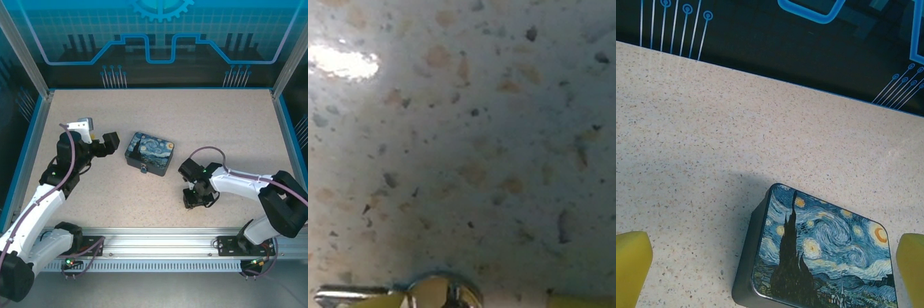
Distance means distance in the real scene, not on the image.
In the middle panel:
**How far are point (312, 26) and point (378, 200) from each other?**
2.9 centimetres

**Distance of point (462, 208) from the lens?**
8.4 centimetres

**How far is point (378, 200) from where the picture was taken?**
8.6 centimetres

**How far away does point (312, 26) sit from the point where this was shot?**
7.3 centimetres

